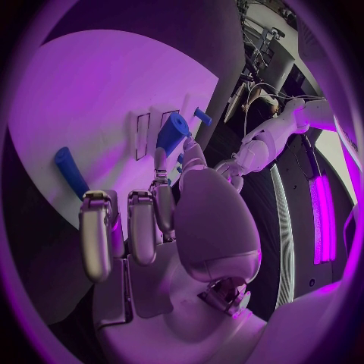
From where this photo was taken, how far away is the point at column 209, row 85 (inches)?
approximately 8.4in
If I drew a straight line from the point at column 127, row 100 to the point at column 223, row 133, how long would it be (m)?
approximately 2.095m
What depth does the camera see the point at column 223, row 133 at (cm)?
approximately 183.0cm
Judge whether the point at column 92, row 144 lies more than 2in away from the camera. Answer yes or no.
yes
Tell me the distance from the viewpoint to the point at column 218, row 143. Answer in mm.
approximately 1604mm
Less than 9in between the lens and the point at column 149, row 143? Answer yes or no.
yes
